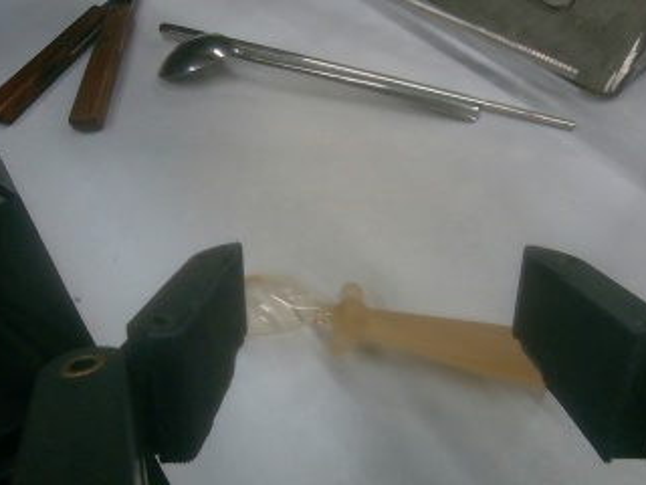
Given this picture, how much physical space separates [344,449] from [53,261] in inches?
5.95

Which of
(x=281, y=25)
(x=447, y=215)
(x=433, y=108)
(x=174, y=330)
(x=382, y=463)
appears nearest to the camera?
(x=174, y=330)

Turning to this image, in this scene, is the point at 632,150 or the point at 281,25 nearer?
the point at 632,150

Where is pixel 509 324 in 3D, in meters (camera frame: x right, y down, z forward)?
(0.070, 0.030, 0.160)

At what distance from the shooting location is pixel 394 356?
0.526ft

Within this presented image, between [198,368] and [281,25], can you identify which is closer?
[198,368]

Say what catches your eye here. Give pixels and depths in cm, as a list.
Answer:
- plastic spoon (418,338): 15.0 cm

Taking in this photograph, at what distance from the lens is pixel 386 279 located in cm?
17.6

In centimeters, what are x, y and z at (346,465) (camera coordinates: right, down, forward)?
(0.8, 7.4, 14.5)

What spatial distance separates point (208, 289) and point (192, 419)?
21 mm

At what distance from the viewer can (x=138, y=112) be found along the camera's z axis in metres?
0.242

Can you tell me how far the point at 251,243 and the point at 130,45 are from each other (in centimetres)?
16.8

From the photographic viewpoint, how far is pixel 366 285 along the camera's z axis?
17.6cm

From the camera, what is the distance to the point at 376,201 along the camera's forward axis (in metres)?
0.195

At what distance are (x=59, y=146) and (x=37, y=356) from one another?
114 millimetres

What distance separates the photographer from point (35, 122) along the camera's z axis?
0.248 meters

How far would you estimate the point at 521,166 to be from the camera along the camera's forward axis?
0.635ft

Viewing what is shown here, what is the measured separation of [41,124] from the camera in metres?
0.246
